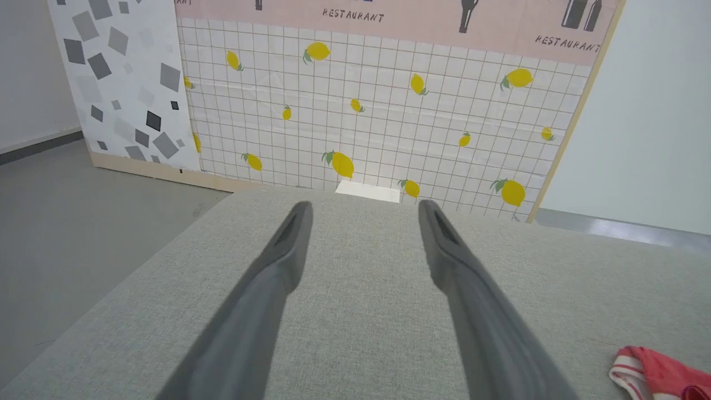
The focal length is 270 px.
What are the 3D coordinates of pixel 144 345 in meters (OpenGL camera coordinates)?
(-0.175, -0.130, -0.220)

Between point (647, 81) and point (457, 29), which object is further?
point (647, 81)

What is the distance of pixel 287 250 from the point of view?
8.6cm

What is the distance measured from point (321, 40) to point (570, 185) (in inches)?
41.92

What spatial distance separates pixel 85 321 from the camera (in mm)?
230

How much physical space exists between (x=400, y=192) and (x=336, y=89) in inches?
16.37

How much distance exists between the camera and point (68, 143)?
4.816ft

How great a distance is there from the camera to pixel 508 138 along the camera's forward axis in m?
0.84

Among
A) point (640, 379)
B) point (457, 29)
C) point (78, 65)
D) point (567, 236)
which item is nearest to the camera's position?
point (640, 379)

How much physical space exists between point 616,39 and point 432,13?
2.058ft

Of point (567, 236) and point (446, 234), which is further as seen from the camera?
point (567, 236)

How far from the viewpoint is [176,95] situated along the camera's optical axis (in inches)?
38.14

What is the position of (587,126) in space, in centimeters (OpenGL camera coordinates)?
(83.6, 22.6, -94.1)

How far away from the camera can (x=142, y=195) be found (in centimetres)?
109.0

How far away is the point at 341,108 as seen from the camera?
88.7cm

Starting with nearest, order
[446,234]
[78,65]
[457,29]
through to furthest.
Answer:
[446,234] → [457,29] → [78,65]

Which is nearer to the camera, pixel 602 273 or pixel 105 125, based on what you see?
pixel 602 273

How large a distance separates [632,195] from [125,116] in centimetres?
202.2

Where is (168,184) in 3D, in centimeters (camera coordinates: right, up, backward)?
(-80.8, 2.5, -117.5)

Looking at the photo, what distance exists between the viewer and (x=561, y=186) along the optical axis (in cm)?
105.1

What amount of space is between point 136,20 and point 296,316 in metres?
1.13

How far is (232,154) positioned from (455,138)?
809 mm

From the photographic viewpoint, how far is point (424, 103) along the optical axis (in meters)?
0.84
